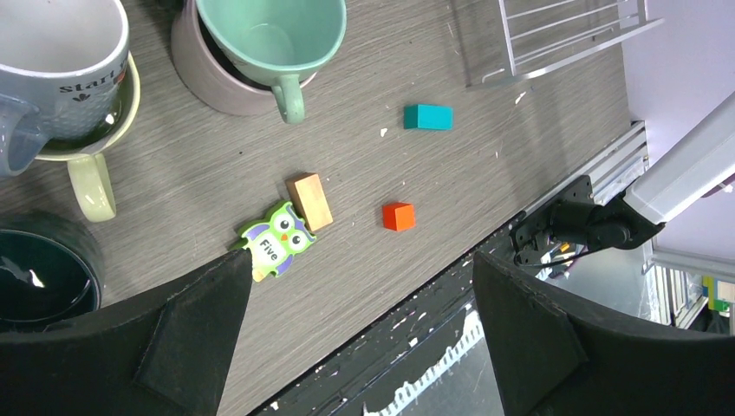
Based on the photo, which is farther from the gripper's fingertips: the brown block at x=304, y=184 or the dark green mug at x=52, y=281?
The dark green mug.
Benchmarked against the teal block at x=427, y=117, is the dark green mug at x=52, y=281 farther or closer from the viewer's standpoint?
Closer.
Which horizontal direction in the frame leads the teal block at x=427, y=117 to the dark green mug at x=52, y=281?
Left.
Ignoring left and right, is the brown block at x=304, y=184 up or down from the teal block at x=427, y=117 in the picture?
Down.
